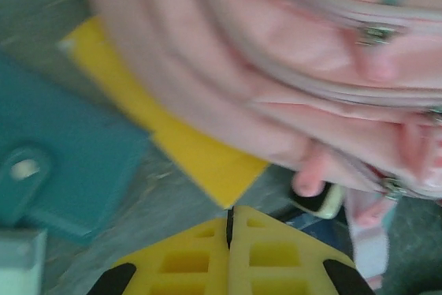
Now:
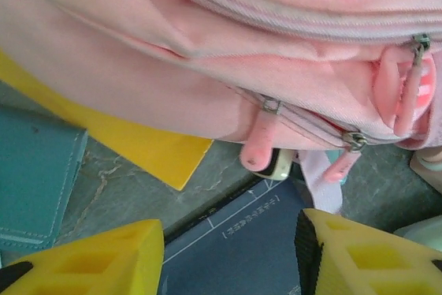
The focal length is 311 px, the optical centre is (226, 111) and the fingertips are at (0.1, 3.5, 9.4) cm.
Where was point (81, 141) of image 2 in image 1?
[143, 143]
